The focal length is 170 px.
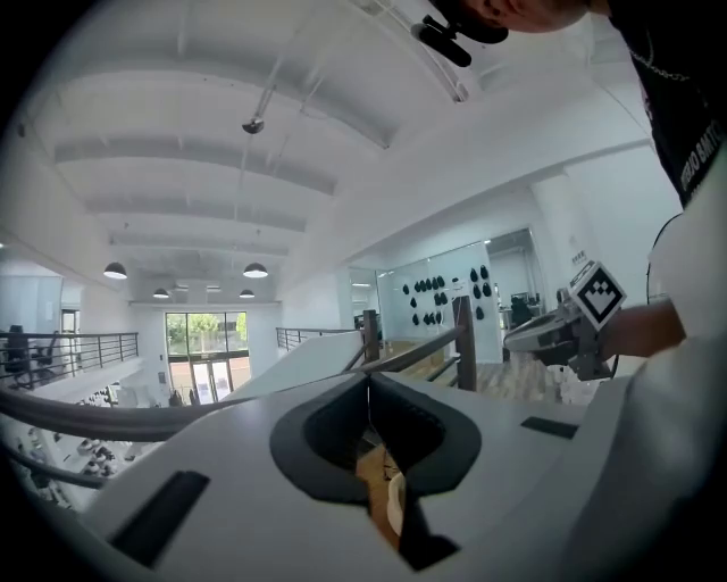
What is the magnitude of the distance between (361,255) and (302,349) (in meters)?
1.651

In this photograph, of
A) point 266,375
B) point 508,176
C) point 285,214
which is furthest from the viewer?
point 285,214

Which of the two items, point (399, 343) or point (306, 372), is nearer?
point (306, 372)

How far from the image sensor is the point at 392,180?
6.640ft

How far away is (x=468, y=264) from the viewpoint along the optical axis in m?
3.018

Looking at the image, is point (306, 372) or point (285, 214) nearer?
point (306, 372)

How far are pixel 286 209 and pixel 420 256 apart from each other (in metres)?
3.222

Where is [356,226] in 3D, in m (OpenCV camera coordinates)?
(-0.137, -0.990, 2.594)

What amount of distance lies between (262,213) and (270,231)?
0.610 meters

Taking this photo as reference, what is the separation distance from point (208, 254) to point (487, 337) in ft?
24.247

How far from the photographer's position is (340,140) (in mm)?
2042

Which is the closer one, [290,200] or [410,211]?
[410,211]

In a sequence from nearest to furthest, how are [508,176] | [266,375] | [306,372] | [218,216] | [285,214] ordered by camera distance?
[508,176] → [266,375] → [306,372] → [218,216] → [285,214]

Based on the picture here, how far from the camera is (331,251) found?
314.7cm

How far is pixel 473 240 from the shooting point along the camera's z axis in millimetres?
2887

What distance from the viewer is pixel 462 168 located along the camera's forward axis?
134.9 centimetres

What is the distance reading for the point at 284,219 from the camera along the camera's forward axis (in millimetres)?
3790

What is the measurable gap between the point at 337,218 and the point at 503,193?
255.5 cm

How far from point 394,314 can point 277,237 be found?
12.364ft

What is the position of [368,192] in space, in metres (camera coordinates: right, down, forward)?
(0.057, -1.462, 2.378)

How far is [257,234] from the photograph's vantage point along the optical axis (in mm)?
3981

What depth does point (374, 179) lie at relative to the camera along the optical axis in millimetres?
2281

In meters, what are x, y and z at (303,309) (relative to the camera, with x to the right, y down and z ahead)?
(-1.712, 0.560, 4.650)
